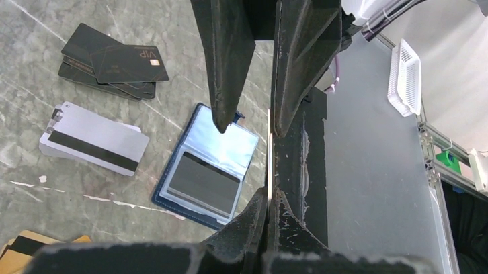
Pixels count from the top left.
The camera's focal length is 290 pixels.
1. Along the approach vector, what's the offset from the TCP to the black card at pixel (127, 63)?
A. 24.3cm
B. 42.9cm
A
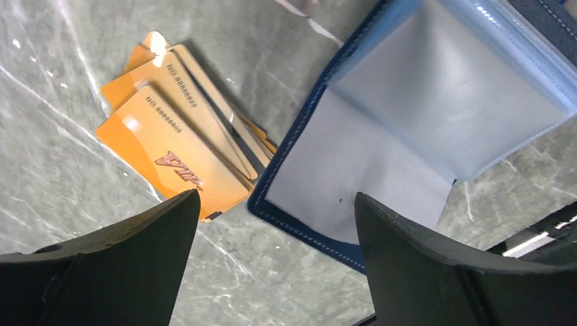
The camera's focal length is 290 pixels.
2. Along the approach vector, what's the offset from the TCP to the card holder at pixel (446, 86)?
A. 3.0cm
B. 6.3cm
A
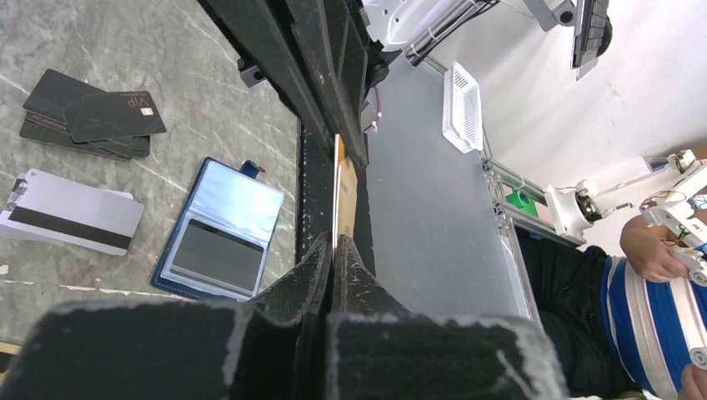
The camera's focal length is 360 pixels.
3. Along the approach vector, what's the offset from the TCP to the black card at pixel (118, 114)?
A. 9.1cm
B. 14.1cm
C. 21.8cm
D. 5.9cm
C
